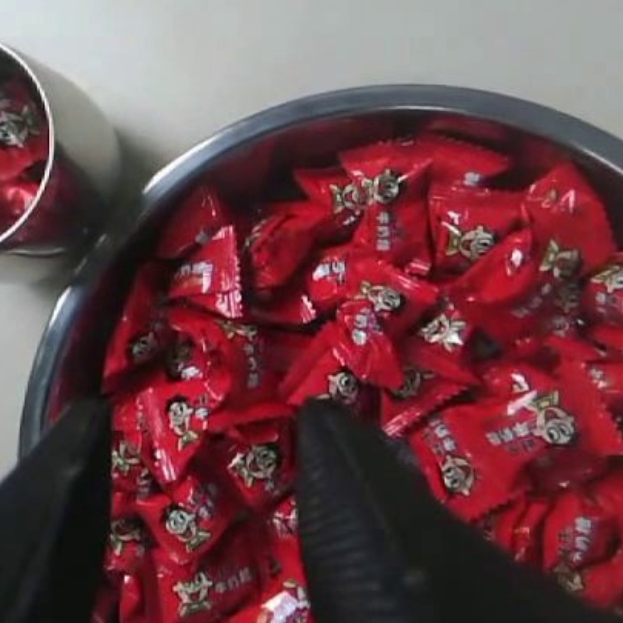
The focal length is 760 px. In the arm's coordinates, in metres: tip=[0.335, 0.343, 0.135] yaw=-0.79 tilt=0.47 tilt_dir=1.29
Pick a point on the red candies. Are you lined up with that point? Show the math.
Red candies: pixel (397, 300)
Spot straight below the gripper: (290, 374)
Error right in the picture ≈ 0.032 m
Error up in the picture ≈ 0.024 m
Picture right, in the arm's axes = (cos(yaw), sin(yaw)) = (cos(-0.79), sin(-0.79)) = (0.704, -0.710)
Picture up, in the arm's axes = (-sin(yaw), cos(yaw)) = (0.710, 0.704)
Move = error right × picture right + error up × picture up = 0.032 × (0.704, -0.710) + 0.024 × (0.710, 0.704) = (0.040, -0.006) m
Target = tip + move = (0.335, 0.343) + (0.040, -0.006) = (0.375, 0.337) m
Length of the move = √(0.040² + (-0.006)²) = 0.040 m
Lined up (within 0.02 m)? 0.040 ≥ 0.02, so no
